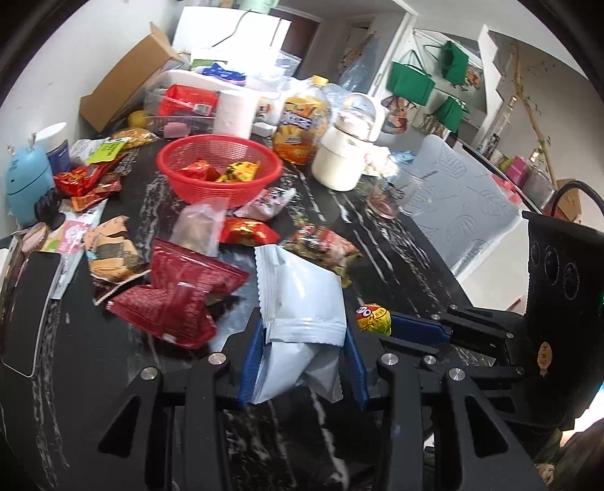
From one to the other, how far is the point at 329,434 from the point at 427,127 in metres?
2.76

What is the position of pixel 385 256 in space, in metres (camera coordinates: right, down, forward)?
(0.135, 0.001, 0.350)

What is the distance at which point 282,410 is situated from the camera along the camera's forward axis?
0.16 m

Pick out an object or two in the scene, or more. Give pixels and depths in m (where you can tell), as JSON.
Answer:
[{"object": "black marble table", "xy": [396, 264], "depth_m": 0.345}, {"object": "lollipop", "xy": [374, 319], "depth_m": 0.131}, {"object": "clear bag", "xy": [200, 227]}, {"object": "white snack packet", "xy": [302, 298], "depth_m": 0.100}, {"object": "red basket", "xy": [219, 170]}]

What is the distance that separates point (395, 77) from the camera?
4.692ft

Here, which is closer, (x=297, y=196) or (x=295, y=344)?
(x=295, y=344)

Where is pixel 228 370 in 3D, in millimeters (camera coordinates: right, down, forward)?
(-26, 41, 72)

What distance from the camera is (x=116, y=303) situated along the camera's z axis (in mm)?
129

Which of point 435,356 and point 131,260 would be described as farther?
point 131,260

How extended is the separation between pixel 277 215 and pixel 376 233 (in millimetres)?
175

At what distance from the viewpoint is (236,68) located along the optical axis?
546 mm

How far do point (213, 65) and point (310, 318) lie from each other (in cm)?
73.6

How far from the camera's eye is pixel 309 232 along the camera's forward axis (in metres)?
0.26

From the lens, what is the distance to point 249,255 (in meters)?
0.26

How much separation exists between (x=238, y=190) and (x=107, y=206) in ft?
0.64

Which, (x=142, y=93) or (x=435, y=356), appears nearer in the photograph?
(x=435, y=356)

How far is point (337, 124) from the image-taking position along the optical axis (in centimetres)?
36.5

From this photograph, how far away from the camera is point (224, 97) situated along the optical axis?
325 mm
